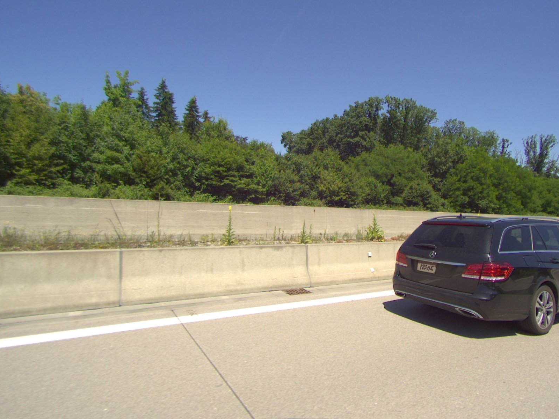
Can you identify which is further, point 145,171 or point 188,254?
point 145,171

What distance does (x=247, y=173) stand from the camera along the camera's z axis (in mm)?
34176

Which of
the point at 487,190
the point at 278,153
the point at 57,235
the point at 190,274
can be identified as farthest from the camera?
the point at 487,190

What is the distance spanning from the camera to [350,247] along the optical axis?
3159 mm

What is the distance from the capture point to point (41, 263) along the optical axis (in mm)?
5158

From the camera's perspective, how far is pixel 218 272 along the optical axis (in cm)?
631

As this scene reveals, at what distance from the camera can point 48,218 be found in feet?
23.3

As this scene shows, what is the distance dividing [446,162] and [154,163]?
42384mm

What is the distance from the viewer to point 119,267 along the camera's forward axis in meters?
5.63

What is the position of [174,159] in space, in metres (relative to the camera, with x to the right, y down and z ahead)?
(-9.48, -4.39, 31.86)

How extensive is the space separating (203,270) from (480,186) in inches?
2072

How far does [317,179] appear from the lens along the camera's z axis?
1459 inches

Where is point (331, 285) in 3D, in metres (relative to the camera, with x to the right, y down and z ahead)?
(0.47, 0.65, 3.07)

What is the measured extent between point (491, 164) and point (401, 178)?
614 inches

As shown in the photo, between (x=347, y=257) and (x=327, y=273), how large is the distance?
232mm

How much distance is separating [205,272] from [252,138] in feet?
104

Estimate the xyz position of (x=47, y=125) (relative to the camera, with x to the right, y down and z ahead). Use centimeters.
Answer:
(-1911, -670, 2949)

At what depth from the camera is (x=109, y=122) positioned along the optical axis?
29.8m

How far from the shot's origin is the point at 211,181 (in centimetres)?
3139

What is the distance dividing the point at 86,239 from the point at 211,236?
2.64 metres

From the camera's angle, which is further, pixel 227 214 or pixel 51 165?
pixel 51 165

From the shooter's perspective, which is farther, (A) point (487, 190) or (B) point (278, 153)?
(A) point (487, 190)

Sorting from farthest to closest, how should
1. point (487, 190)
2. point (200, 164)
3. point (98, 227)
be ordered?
point (487, 190), point (200, 164), point (98, 227)
